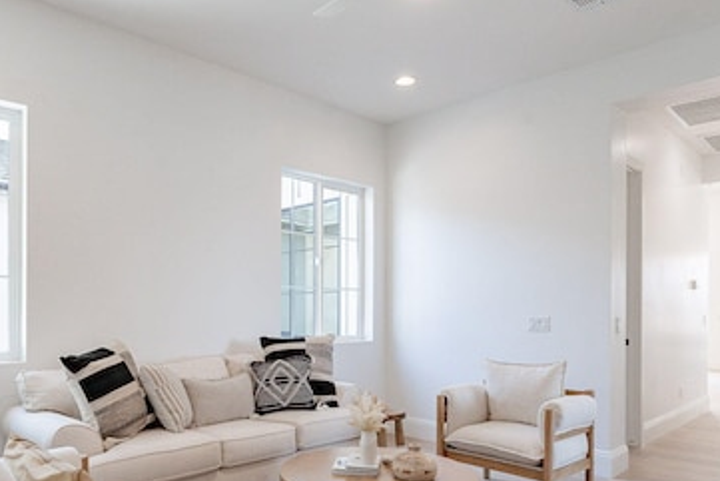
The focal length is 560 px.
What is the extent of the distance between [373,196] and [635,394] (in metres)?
2.95

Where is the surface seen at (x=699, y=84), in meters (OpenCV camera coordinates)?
(2.23, -1.00, 4.31)

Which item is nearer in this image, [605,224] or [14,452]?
[14,452]

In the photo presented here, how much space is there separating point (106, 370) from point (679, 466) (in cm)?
436

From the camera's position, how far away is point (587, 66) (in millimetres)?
4747

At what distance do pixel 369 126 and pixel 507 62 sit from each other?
155 cm

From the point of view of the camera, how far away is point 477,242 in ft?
17.0

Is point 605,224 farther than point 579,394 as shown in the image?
Yes

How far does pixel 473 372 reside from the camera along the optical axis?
5.10 meters

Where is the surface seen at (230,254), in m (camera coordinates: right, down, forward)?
(-1.03, 0.12, 4.32)

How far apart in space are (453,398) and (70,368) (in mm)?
2387

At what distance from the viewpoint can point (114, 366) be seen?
2936mm

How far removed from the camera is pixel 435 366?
531 centimetres

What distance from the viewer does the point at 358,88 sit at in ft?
16.3

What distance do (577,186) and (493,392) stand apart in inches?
70.3

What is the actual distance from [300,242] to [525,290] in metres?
1.96

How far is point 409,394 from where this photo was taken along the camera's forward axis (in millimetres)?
5453

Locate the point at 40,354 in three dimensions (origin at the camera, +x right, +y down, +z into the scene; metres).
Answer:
(-1.92, 0.68, 3.10)

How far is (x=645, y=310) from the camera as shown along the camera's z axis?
18.1ft

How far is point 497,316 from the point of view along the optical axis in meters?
4.99

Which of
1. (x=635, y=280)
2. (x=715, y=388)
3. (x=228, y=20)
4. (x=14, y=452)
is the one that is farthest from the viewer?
(x=715, y=388)

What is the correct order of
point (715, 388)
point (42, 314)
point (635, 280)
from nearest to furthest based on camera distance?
point (42, 314)
point (635, 280)
point (715, 388)

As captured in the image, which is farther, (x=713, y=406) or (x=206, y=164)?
(x=713, y=406)
